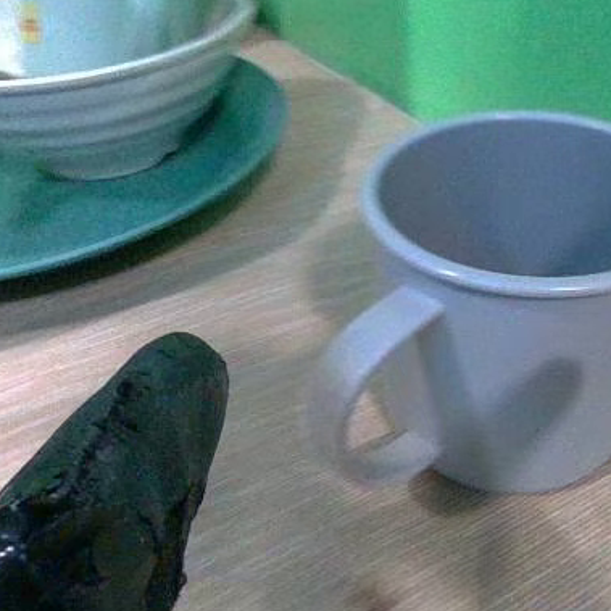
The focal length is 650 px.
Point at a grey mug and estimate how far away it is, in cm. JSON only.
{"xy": [531, 292], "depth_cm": 12.5}
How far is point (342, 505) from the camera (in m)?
0.173
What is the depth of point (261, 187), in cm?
29.0
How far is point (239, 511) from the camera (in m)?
0.172
